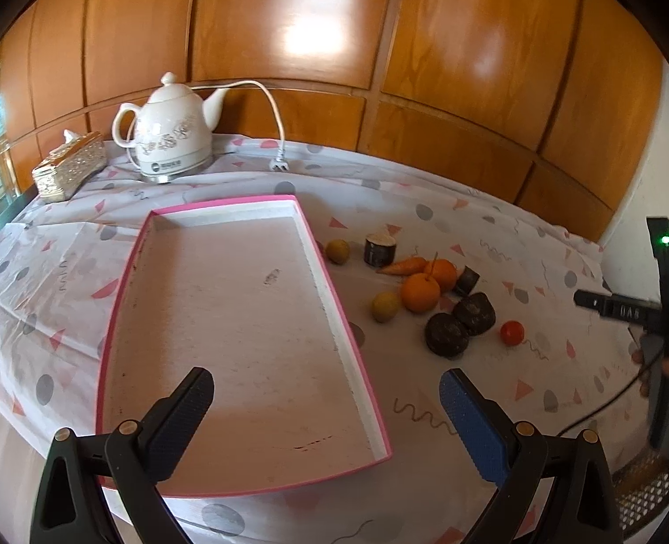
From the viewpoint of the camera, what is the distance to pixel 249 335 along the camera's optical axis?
0.210 meters

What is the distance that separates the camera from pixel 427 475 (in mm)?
148

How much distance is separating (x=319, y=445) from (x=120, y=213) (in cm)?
40.3

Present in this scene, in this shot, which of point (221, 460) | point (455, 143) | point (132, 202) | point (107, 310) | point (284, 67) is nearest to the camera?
point (221, 460)

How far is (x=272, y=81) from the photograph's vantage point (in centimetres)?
43.0

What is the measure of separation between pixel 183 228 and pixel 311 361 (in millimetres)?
231

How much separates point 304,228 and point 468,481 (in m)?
0.286

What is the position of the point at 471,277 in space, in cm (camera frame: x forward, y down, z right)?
(28.7, 0.5, 15.9)

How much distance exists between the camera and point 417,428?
0.578 feet

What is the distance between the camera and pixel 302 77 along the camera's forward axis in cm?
41.9

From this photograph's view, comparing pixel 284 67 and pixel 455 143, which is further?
pixel 455 143

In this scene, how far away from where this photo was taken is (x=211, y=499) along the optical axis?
0.117 metres

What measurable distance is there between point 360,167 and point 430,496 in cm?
50.6

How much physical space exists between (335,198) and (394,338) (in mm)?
235

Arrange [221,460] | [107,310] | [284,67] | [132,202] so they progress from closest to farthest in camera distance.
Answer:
[221,460] → [107,310] → [132,202] → [284,67]

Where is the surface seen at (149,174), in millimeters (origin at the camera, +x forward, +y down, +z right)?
(383, -182, -328)

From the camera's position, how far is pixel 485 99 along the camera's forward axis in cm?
39.4

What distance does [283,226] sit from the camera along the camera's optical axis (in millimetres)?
325

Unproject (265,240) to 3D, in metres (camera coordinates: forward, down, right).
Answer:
(0.301, -0.036, -0.078)

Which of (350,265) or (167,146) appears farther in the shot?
(167,146)

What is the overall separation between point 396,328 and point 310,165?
0.366 meters

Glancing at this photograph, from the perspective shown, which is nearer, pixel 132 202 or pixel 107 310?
pixel 107 310

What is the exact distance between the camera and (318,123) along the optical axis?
0.482 metres
